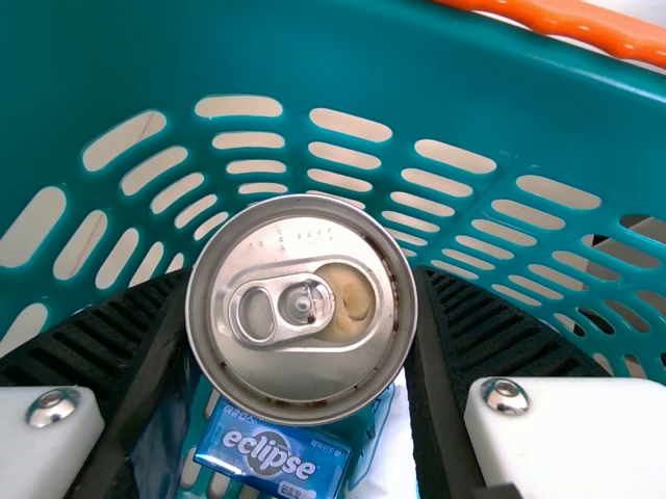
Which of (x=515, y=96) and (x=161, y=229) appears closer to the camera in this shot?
(x=515, y=96)

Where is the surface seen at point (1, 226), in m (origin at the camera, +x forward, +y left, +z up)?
(0.091, 0.075, 0.004)

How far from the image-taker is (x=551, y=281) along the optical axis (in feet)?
0.587

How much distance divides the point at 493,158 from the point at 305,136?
6.0 cm

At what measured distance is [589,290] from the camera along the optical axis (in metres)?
0.171

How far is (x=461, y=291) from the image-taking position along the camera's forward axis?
108 mm

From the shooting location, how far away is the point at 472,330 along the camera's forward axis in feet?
0.309

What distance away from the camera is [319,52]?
9.8 centimetres

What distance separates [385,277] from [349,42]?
0.058 meters

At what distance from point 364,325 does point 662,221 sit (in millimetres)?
96

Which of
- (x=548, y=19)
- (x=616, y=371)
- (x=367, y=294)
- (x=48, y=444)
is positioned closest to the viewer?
(x=48, y=444)

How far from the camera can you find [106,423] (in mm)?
71

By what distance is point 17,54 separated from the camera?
0.253 feet

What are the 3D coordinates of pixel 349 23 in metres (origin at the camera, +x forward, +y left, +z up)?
(0.088, -0.003, 0.048)

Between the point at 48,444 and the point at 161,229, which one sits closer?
the point at 48,444

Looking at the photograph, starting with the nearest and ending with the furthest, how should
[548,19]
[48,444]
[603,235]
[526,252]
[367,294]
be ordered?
[48,444]
[548,19]
[367,294]
[603,235]
[526,252]

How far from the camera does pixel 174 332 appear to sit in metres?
0.094

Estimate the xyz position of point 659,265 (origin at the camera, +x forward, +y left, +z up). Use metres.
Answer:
(0.140, -0.113, -0.008)

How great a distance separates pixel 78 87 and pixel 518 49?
0.319 ft

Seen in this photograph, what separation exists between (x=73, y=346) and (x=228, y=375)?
0.034m

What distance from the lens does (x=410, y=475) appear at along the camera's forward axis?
185mm

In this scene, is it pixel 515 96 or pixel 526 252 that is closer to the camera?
pixel 515 96

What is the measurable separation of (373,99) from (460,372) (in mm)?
73
